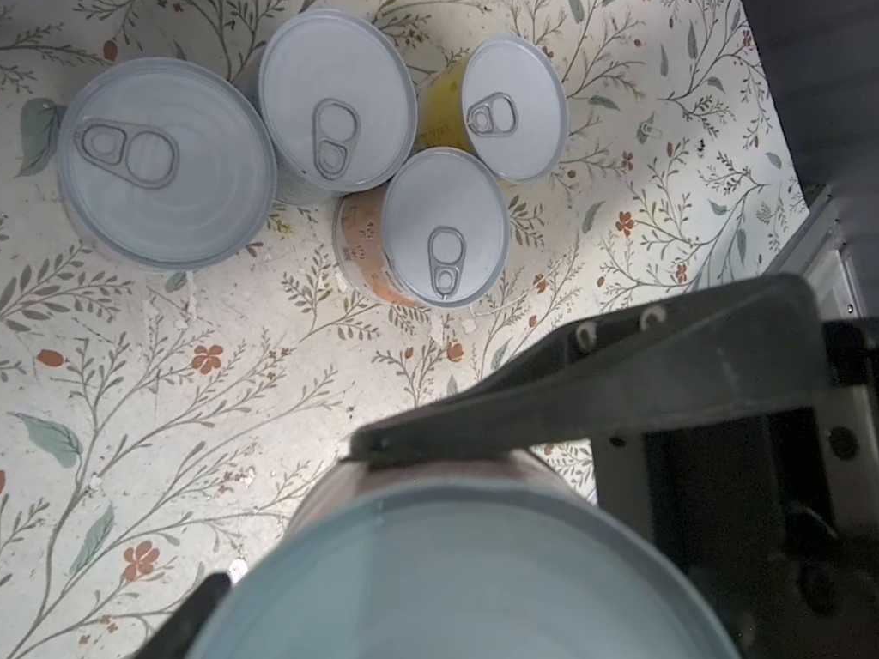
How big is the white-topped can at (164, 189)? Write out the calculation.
Actual size ~ 7.4 cm
Edge pixels: (159, 268), (173, 59)
Apparent size = sqrt((173 - 159)**2 + (268 - 59)**2) = 209 px
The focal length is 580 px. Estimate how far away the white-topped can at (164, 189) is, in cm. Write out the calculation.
Distance from the camera = focal length * actual size / apparent size = 580 * 7.4 / 209 = 20.5 cm
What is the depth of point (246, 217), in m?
0.235
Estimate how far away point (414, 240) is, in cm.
27.6
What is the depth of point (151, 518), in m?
0.266
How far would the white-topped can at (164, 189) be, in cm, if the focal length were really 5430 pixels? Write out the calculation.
Distance from the camera = focal length * actual size / apparent size = 5430 * 7.4 / 209 = 192.3 cm
